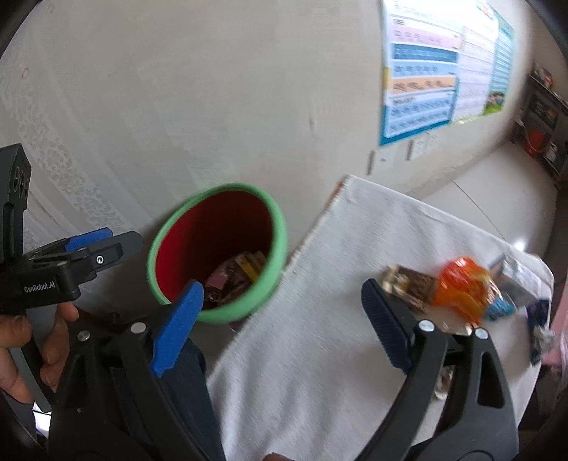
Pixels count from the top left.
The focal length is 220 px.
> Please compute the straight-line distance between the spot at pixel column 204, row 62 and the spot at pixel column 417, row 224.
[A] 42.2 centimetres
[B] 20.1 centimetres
A
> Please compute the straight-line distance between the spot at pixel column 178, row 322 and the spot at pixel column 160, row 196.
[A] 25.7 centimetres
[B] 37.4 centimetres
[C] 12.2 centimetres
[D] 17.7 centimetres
B
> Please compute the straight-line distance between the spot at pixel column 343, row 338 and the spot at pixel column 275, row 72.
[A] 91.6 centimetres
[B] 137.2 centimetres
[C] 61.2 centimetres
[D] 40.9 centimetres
D
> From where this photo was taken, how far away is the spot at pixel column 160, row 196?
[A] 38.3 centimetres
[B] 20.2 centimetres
A
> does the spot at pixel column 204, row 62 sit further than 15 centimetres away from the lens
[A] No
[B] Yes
B
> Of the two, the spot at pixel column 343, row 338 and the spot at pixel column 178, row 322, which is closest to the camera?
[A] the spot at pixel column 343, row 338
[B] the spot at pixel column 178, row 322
B
